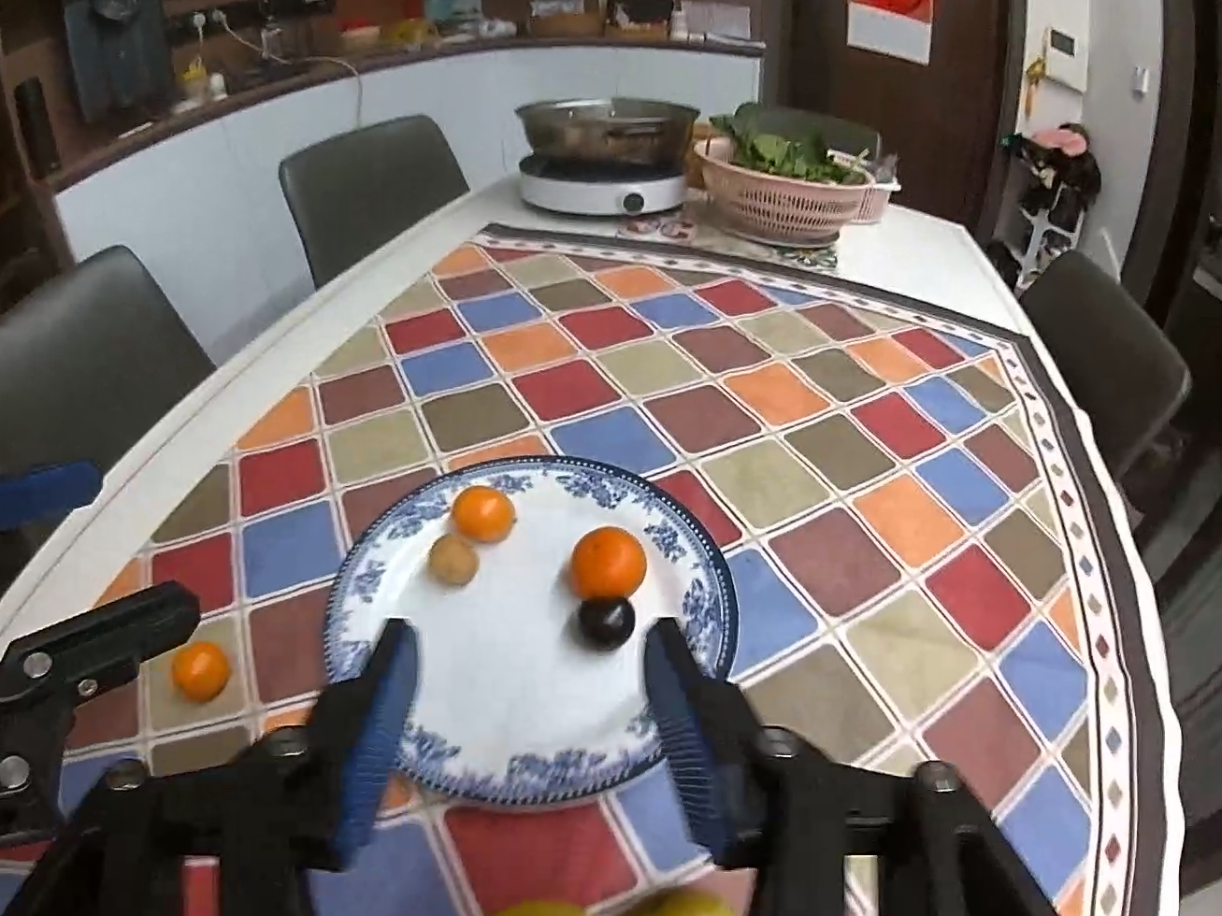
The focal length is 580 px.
I want to know how far the glossy blue-rimmed plate seen at (x=519, y=717) is from the camera.
0.261 meters
Exceeds 0.06 meters in width: the small orange seen at (x=607, y=565)? Answer yes or no.
no
distance from camera to the small orange seen at (x=607, y=565)?
0.288 meters
